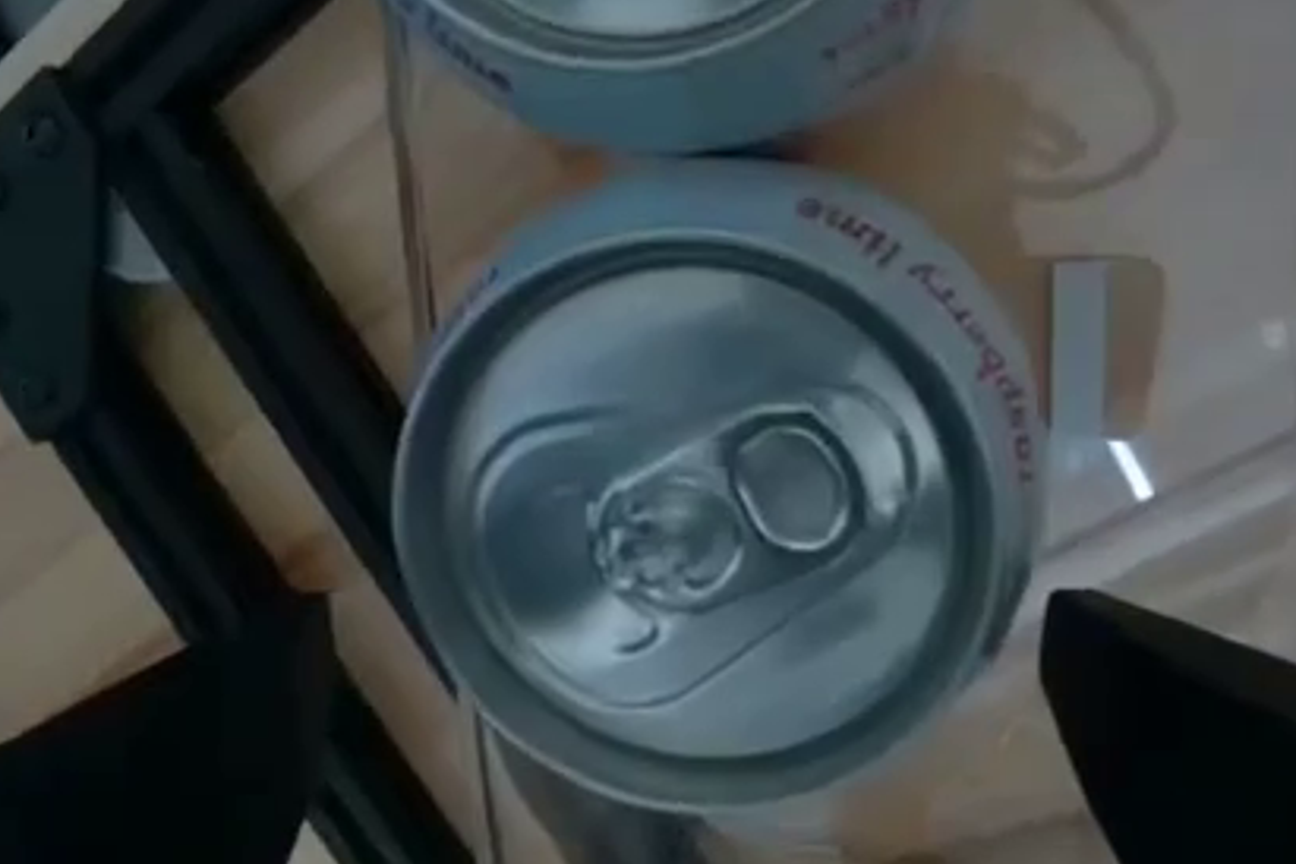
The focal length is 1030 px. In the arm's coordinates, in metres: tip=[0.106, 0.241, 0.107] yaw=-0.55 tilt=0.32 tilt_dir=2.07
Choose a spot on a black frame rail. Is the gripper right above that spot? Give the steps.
Black frame rail: pixel (111, 127)
Spot straight below the gripper: (782, 458)
Error right in the image ≈ -0.148 m
Error up in the image ≈ 0.071 m
Image right, in the arm's axes = (cos(yaw), sin(yaw)) = (cos(-0.55), sin(-0.55)) = (0.853, -0.523)
Image up, in the arm's axes = (-sin(yaw), cos(yaw)) = (0.523, 0.853)
Move = error right × image right + error up × image up = -0.148 × (0.853, -0.523) + 0.071 × (0.523, 0.853) = (-0.089, 0.138) m
New position = tip + move = (0.106, 0.241) + (-0.089, 0.138) = (0.017, 0.379) m
Distance to move = √((-0.089)² + 0.138²) = 0.164 m
Lined up (within 0.02 m)? 0.164 ≥ 0.02, so no
